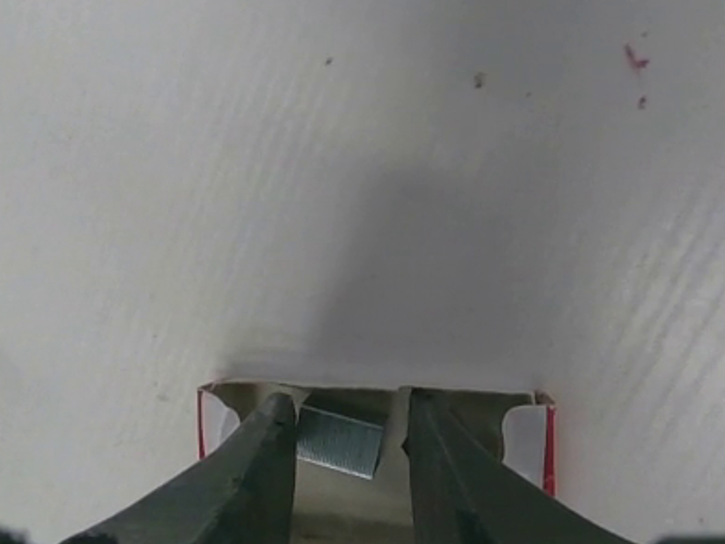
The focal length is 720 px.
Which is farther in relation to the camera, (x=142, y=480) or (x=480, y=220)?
(x=142, y=480)

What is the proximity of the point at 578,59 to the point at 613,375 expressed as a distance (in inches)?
2.37

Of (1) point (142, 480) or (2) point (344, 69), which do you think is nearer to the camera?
(2) point (344, 69)

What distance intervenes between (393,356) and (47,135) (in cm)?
9.1

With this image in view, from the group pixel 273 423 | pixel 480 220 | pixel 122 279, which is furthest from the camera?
pixel 122 279

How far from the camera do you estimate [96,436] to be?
0.17 m

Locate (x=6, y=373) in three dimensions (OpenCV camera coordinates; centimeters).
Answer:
(-8.8, 2.5, 17.5)

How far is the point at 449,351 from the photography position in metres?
0.15

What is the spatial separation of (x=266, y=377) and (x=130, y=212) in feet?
0.15

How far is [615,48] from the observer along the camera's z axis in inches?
5.18

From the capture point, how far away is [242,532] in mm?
77

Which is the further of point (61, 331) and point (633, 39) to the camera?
point (61, 331)

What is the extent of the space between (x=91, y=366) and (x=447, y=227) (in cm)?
9.0

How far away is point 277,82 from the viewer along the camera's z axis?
0.482 ft

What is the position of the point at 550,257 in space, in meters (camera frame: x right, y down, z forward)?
(0.036, -0.003, 0.140)

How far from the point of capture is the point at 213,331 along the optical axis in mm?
160

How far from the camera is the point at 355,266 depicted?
0.15 metres

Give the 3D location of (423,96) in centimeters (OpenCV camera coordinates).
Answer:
(1.2, -3.3, 14.1)

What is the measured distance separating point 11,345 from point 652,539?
153 millimetres

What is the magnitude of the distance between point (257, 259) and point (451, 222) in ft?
0.14

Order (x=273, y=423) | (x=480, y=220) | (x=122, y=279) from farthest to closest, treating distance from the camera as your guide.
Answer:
(x=122, y=279)
(x=480, y=220)
(x=273, y=423)

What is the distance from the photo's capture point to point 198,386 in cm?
16.3

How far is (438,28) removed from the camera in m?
0.14
